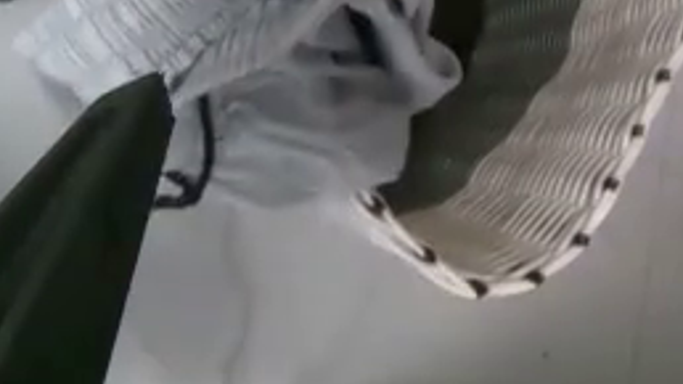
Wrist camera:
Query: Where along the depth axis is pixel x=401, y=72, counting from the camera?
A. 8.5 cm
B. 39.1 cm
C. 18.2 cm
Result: B
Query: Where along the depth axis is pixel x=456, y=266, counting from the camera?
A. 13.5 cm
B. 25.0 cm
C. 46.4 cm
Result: C
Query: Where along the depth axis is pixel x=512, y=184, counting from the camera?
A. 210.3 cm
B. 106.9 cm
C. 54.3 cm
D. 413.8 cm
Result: C
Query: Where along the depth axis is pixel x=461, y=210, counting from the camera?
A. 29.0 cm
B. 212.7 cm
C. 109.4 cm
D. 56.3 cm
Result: D
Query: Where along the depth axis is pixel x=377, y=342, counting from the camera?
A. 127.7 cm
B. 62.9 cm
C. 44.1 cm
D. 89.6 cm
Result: D
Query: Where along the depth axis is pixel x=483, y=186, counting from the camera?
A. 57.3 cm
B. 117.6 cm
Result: A
